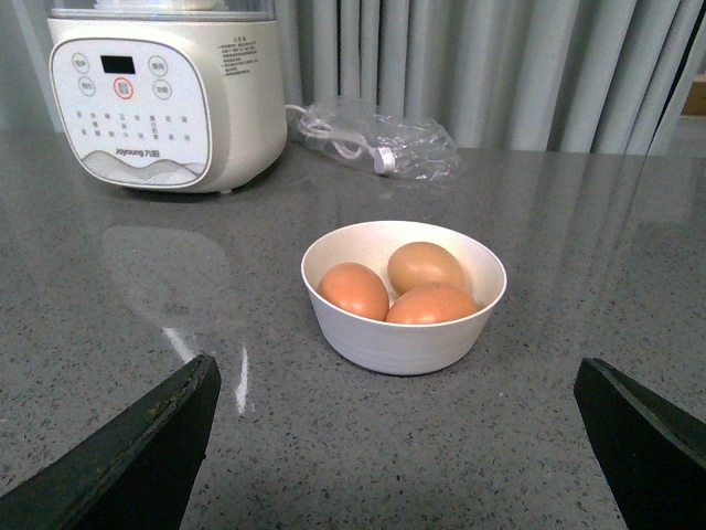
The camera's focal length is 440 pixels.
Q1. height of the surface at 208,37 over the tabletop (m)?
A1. 0.157 meters

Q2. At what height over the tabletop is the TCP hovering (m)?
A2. 0.107 meters

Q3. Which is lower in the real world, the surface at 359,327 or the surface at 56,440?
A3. The surface at 56,440

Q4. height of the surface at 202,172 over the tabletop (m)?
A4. 0.041 meters

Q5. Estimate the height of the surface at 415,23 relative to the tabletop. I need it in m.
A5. 0.166 meters

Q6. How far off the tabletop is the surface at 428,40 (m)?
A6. 0.146 meters

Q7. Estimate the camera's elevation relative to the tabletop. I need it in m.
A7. 0.178 meters

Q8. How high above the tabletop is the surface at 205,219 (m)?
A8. 0.000 meters

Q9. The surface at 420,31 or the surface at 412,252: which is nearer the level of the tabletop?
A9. The surface at 412,252

